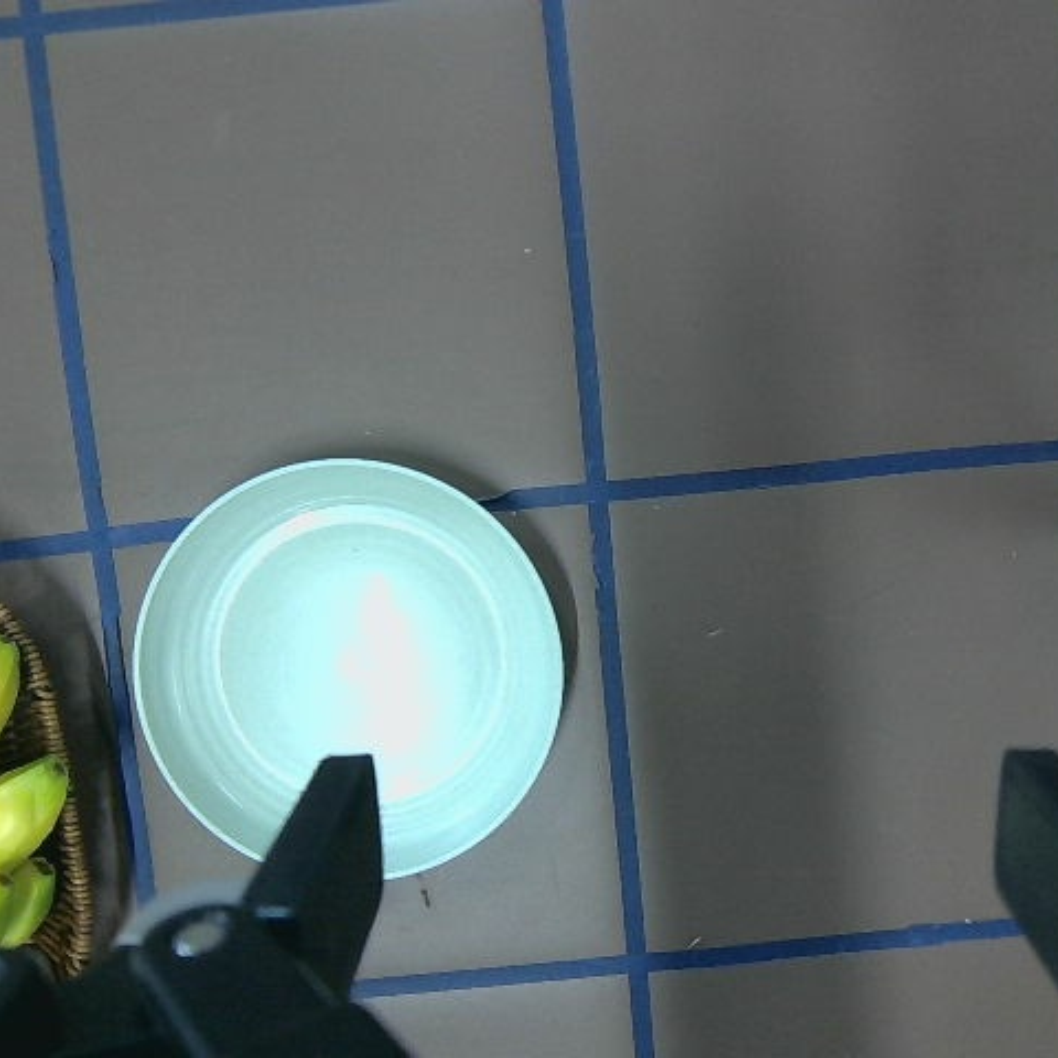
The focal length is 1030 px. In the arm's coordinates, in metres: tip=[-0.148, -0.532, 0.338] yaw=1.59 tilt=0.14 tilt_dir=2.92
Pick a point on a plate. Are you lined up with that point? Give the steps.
Plate: pixel (342, 607)
Where the gripper would land: (630, 556)
Error right in the picture ≈ -0.137 m
Error up in the picture ≈ -0.022 m
Picture right, in the arm's axes = (cos(yaw), sin(yaw)) = (cos(1.59), sin(1.59)) = (-0.019, 1.000)
Picture up, in the arm's axes = (-sin(yaw), cos(yaw)) = (-1.000, -0.019)
Move = error right × picture right + error up × picture up = -0.137 × (-0.019, 1.000) + (-0.022) × (-1.000, -0.019) = (0.025, -0.137) m
New position = tip + move = (-0.148, -0.532) + (0.025, -0.137) = (-0.123, -0.669) m
Length of the move = √(0.025² + (-0.137)²) = 0.139 m
Lined up (within 0.02 m)? 0.139 ≥ 0.02, so no
